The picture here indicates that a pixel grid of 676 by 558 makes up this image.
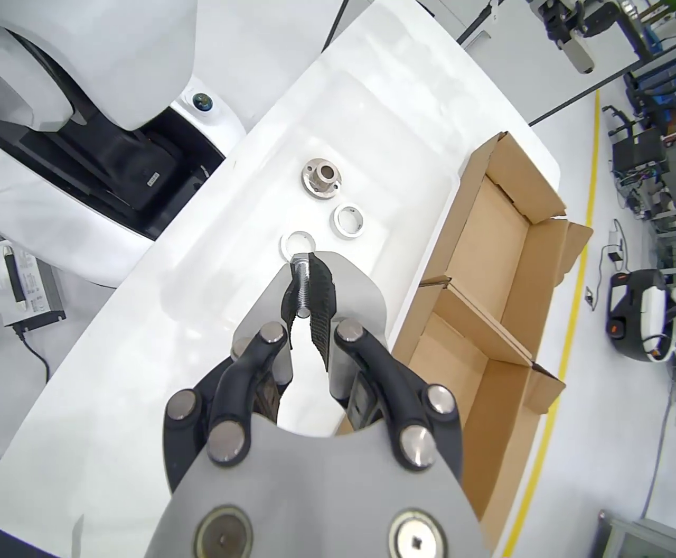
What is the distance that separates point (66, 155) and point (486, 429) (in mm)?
997

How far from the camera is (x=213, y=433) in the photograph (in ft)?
0.19

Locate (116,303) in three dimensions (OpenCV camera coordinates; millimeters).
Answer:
(-200, 30, 245)

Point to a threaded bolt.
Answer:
[302,286]

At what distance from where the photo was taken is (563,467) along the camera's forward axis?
1.46m

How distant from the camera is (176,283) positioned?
26.6 cm

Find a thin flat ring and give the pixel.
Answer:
(298,244)

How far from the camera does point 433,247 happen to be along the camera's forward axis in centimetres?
38.7

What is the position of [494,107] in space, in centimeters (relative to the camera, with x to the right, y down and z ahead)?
(38.3, -36.4, 52.4)

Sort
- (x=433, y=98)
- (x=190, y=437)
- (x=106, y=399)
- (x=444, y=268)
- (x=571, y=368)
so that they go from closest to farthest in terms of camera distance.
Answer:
(x=190, y=437), (x=106, y=399), (x=444, y=268), (x=433, y=98), (x=571, y=368)

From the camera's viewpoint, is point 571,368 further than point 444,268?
Yes

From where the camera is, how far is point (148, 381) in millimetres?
246

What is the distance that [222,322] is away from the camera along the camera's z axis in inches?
10.92

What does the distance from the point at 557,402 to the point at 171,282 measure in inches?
89.06

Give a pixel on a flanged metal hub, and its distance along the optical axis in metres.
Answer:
(319,179), 0.318 metres

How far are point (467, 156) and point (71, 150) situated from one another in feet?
2.62

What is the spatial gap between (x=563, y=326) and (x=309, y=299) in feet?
7.50

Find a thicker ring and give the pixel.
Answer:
[348, 218]

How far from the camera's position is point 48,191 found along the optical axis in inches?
18.92

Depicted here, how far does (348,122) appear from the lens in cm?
37.2
